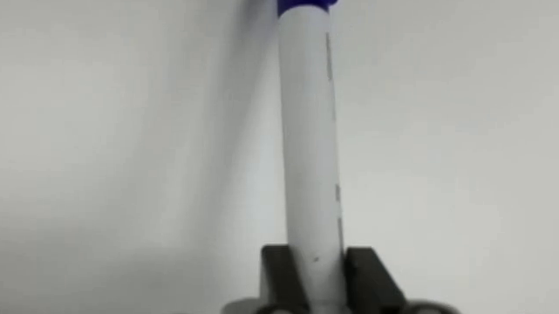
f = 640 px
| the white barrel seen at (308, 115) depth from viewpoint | 17.9 cm |
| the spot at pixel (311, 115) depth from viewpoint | 17.9 cm |
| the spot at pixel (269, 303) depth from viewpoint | 14.2 cm |
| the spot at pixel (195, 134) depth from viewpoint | 19.5 cm |
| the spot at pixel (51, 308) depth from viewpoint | 16.9 cm |
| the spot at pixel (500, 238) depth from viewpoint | 27.5 cm |
